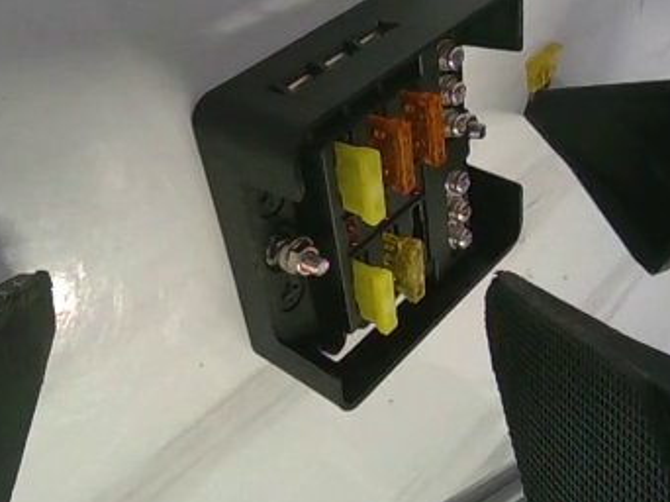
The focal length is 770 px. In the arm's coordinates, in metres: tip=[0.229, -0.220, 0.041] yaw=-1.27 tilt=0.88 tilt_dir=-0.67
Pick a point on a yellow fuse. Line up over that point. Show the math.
Yellow fuse: pixel (375, 283)
Spot straight below the gripper: (132, 224)
Error right in the image ~ 0.048 m
Error up in the image ~ -0.021 m
Image right, in the arm's axes = (cos(yaw), sin(yaw)) = (cos(-1.27), sin(-1.27)) = (0.296, -0.955)
Image up, in the arm's axes = (-sin(yaw), cos(yaw)) = (0.955, 0.296)
Move = error right * image right + error up * image up = 0.048 * (0.296, -0.955) + (-0.021) * (0.955, 0.296) = (-0.006, -0.052) m
New position = tip + move = (0.229, -0.220) + (-0.006, -0.052) = (0.223, -0.272) m
Distance to move = sqrt((-0.006)**2 + (-0.052)**2) = 0.052 m
Lined up before the move (within 0.02 m)? 0.052 >= 0.02, so no
